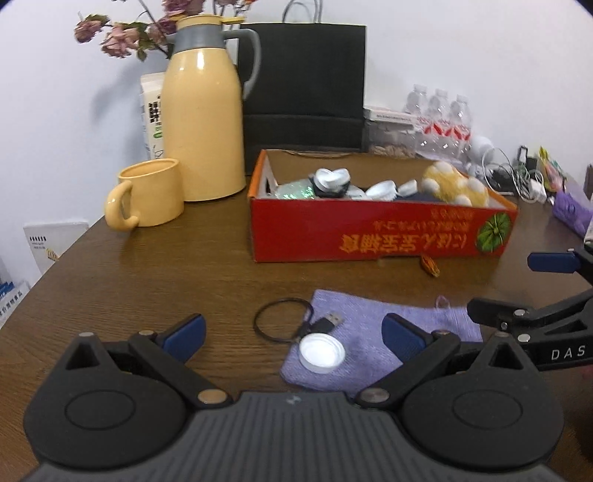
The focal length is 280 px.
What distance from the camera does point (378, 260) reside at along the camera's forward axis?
29.1cm

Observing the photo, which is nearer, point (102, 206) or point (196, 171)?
point (196, 171)

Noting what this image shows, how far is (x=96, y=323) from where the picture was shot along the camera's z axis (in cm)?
19.6

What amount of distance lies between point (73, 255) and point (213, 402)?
1.201 feet

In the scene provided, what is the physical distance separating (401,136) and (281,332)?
475mm

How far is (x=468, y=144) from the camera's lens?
577 millimetres

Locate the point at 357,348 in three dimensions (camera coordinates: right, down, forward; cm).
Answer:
(4.5, 7.3, 18.8)

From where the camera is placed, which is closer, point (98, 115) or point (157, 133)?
point (157, 133)

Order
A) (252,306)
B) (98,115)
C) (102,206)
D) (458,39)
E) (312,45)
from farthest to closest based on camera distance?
(102,206), (98,115), (458,39), (312,45), (252,306)

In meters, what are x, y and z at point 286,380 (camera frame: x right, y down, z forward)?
(-0.005, 0.088, 0.168)

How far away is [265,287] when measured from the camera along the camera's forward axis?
0.252 metres

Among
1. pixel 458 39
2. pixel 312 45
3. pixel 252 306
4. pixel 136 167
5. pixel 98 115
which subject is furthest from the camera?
pixel 98 115

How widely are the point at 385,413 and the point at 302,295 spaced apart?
0.628 ft

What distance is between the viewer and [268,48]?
437 millimetres

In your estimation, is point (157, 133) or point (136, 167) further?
point (157, 133)

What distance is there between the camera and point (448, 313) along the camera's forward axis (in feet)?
0.685

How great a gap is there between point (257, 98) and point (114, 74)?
43.9cm

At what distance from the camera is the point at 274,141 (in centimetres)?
52.8

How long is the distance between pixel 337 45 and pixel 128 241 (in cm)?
49.9

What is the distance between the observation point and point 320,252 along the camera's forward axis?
279mm

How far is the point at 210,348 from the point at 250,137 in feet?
1.465

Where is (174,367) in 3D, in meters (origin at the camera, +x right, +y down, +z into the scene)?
(-0.035, 0.035, 0.070)

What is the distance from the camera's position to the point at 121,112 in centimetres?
56.7
